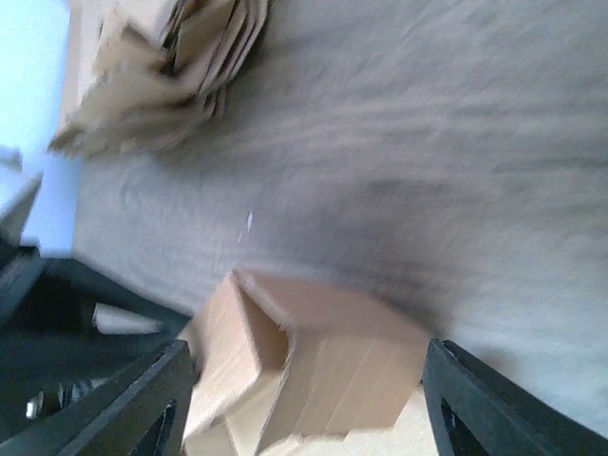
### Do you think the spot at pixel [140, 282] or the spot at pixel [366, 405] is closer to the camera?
The spot at pixel [366, 405].

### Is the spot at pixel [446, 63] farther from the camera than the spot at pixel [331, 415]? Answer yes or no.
Yes.

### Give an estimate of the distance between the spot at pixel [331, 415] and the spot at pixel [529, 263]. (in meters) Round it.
0.11 metres.

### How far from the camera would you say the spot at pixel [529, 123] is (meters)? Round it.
0.17 metres.

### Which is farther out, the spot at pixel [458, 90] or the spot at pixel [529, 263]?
The spot at pixel [458, 90].

